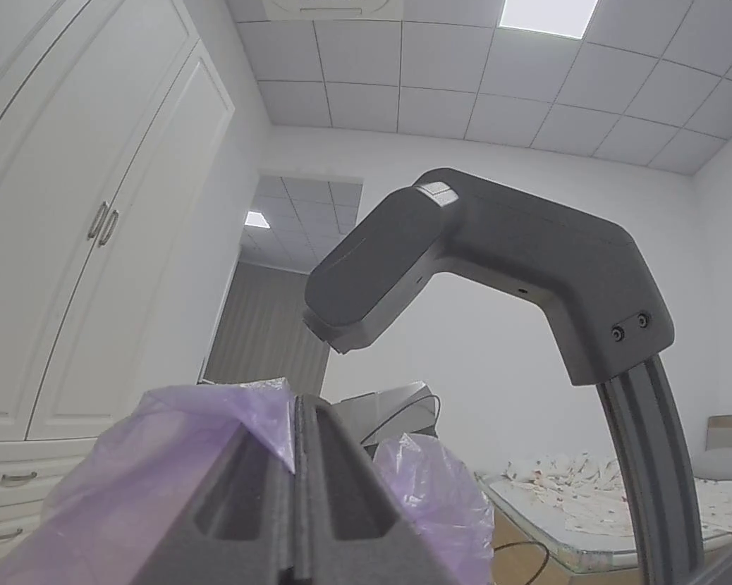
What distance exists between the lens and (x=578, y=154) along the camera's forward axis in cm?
294.3

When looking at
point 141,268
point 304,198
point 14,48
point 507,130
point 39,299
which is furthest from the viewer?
point 304,198

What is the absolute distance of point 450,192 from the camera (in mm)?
210

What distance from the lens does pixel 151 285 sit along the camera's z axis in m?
1.081

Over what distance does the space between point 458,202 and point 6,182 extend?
0.814 meters

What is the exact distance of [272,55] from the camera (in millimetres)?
2313

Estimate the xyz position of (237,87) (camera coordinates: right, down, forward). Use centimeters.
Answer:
(-93.6, -151.9, 232.5)

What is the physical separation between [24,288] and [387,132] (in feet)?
9.977

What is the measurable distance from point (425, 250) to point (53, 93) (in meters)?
0.858

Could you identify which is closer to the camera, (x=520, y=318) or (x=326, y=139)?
(x=520, y=318)

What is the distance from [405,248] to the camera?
18.3 cm

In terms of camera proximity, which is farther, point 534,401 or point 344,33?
point 534,401

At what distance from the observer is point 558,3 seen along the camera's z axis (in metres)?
1.600

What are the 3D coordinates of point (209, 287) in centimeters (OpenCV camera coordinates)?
(-119.3, -0.7, 266.8)

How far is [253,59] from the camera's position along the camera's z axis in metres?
2.365

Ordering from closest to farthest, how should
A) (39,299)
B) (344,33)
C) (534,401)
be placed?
(39,299) < (344,33) < (534,401)

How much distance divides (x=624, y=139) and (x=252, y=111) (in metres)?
3.185

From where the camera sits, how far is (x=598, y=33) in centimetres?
175.4

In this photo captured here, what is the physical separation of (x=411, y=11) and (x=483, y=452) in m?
2.869

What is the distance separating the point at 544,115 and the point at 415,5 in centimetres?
139.8

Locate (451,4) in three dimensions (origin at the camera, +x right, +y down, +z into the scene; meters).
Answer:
(0.590, -1.654, 1.752)

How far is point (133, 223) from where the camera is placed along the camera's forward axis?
3.016ft

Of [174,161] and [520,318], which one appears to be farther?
[520,318]
